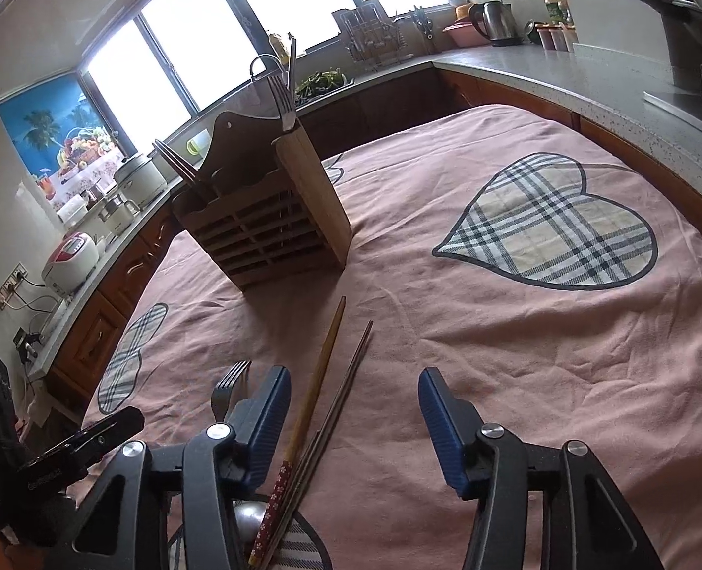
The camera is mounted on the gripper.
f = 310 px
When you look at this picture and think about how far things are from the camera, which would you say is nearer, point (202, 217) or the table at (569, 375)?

table at (569, 375)

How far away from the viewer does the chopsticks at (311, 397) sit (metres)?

0.203

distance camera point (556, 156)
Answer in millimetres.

266

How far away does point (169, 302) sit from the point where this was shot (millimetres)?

426

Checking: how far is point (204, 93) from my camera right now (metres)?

1.659

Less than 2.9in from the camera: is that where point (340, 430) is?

No

